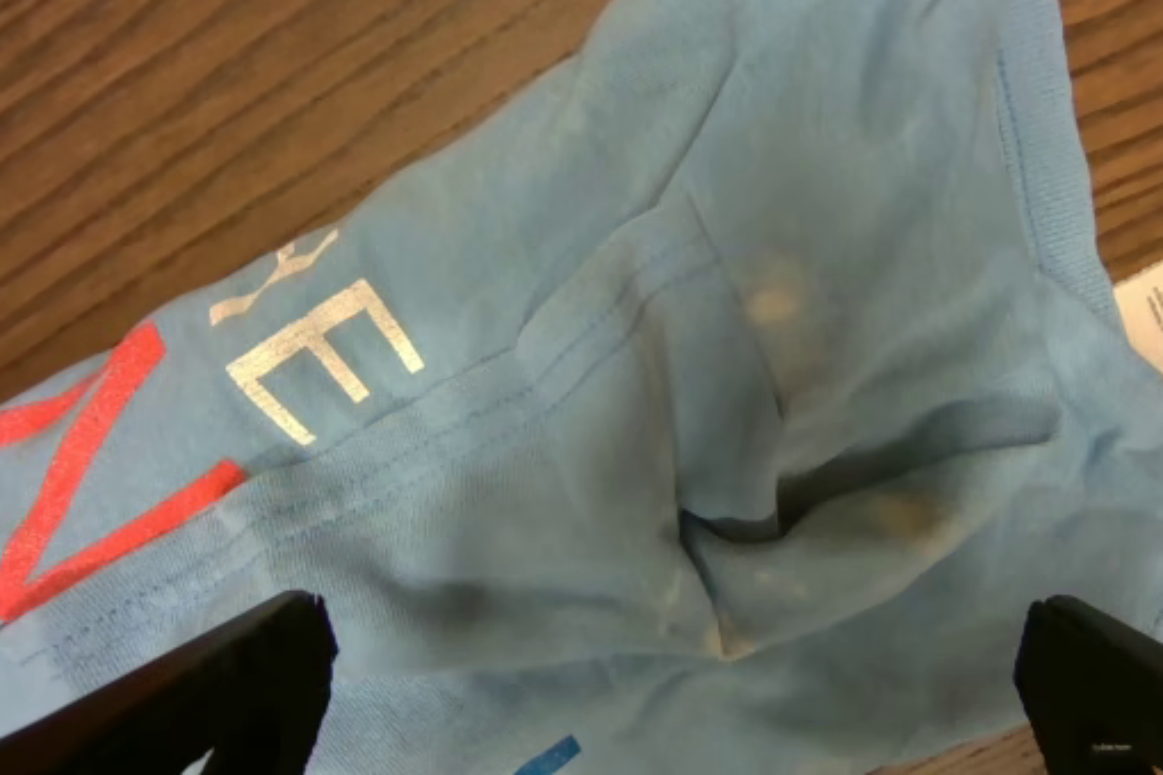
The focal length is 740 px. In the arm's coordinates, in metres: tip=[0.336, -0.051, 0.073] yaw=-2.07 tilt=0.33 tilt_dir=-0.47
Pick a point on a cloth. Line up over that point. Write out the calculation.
Cloth: at (678, 420)
Spot straight below the gripper: (678, 497)
Gap right in the picture ≈ 0.000 m
Gap up in the picture ≈ 0.016 m
Picture right, in the arm's axes = (cos(yaw), sin(yaw)) = (cos(-2.07), sin(-2.07)) = (-0.479, -0.878)
Picture up, in the arm's axes = (-sin(yaw), cos(yaw)) = (0.878, -0.479)
Move = gap right * picture right + gap up * picture up = 0.000 * (-0.479, -0.878) + 0.016 * (0.878, -0.479) = (0.014, -0.008) m
New position = tip + move = (0.336, -0.051) + (0.014, -0.008) = (0.350, -0.059) m
Length of the move = sqrt(0.014^2 + (-0.008)^2) = 0.016 m
Already lined up (within 0.02 m)? 0.016 < 0.02, so yes
